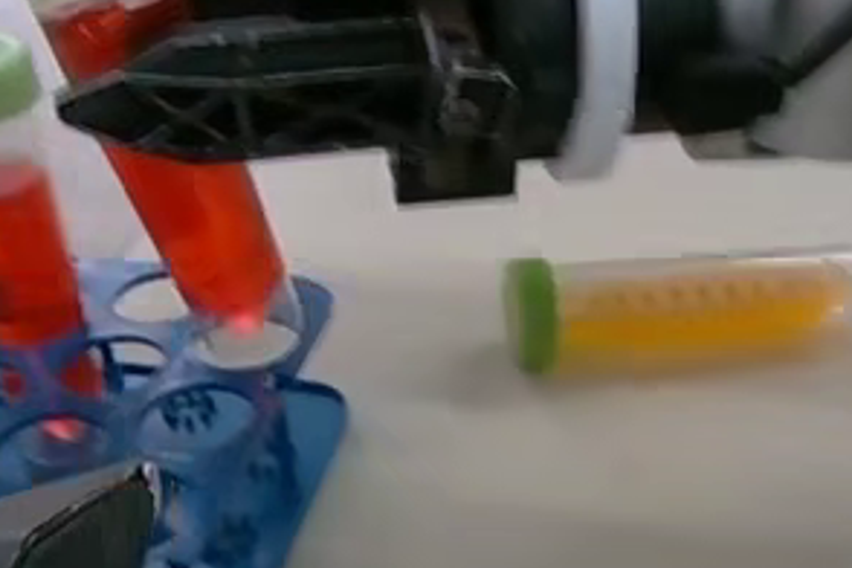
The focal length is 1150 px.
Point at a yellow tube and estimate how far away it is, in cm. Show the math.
Location: (682, 308)
Endpoints: (509, 319), (845, 312)
Size in the image = √((845 - 509)² + (319 - 312)²) = 336 px
Real size ≈ 11.3 cm
Distance = focal length × real size / size in the image = 1150 × 11.3 / 336 = 38.7 cm
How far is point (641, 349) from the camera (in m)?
0.381
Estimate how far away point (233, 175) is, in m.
0.282
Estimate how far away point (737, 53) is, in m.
0.248
